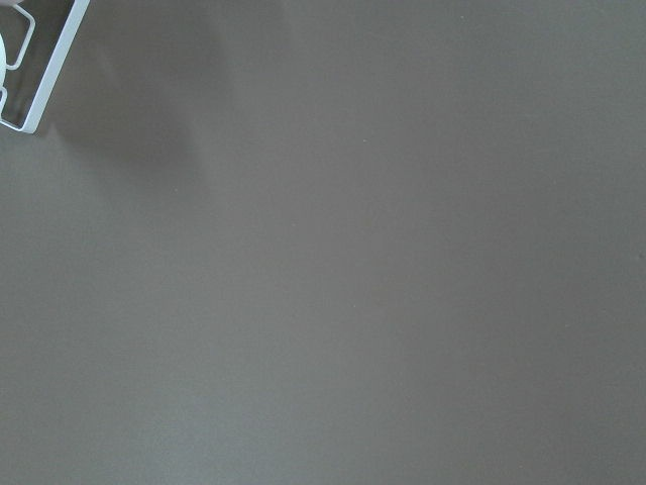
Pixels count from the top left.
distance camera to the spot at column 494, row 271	14.2 in
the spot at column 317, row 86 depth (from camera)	14.2 in
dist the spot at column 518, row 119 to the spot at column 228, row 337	11.0 in
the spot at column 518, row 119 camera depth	13.8 in
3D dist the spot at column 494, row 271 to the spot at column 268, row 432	8.6 in
